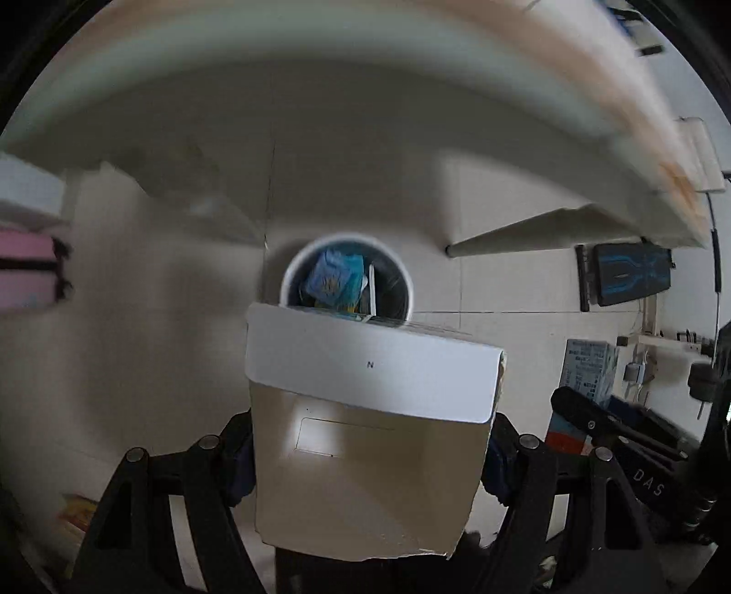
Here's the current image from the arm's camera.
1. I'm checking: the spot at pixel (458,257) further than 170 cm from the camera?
Nope
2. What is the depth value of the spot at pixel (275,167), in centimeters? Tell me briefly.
Seen from the camera, the spot at pixel (275,167) lies at a depth of 68.0 cm.
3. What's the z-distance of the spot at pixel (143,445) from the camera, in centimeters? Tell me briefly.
The range from the camera to the spot at pixel (143,445) is 62.8 cm.
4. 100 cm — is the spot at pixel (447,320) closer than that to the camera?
Yep
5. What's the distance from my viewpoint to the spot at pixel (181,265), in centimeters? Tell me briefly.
Seen from the camera, the spot at pixel (181,265) lies at a depth of 64.0 cm.
